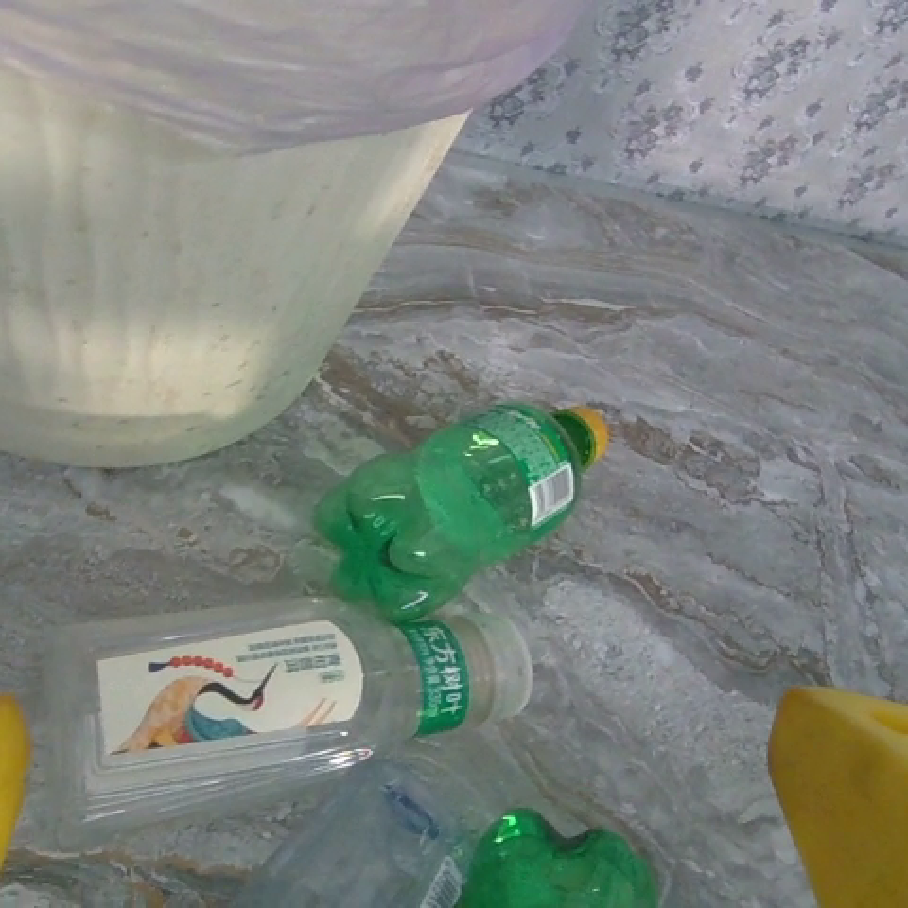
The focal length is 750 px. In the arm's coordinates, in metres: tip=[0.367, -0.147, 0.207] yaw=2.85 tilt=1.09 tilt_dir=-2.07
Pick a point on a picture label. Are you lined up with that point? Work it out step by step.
Picture label: pixel (271, 700)
Going straight down, the gripper lands at: (186, 874)
Gap right in the image ≈ 0.011 m
Gap up in the image ≈ 0.040 m
Image right, in the arm's axes = (cos(yaw), sin(yaw)) = (cos(2.85), sin(2.85)) = (-0.958, 0.287)
Image up, in the arm's axes = (-sin(yaw), cos(yaw)) = (-0.287, -0.958)
Move = gap right × image right + gap up × image up = 0.011 × (-0.958, 0.287) + 0.040 × (-0.287, -0.958) = (-0.022, -0.035) m
Goal = tip + move = (0.367, -0.147) + (-0.022, -0.035) = (0.345, -0.182) m
Distance to move = √((-0.022)² + (-0.035)²) = 0.041 m
Lined up (within 0.02 m)? 0.041 ≥ 0.02, so no
